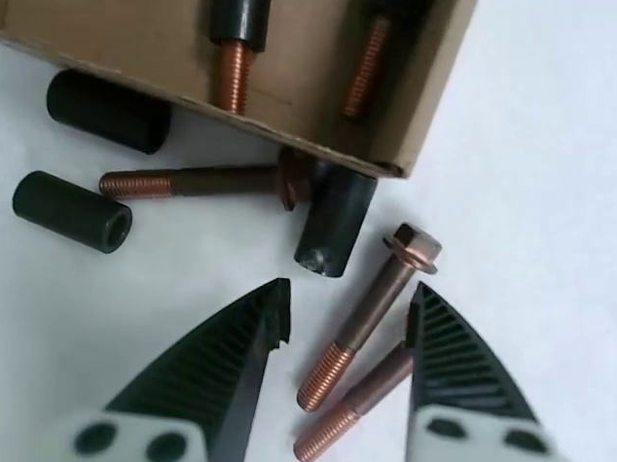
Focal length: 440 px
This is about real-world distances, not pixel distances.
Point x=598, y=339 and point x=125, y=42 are 18.7 centimeters apart.
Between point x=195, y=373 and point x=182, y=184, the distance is 7.2 centimeters.
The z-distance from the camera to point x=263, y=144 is 14.8 centimeters.
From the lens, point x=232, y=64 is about 13.5 centimeters away.
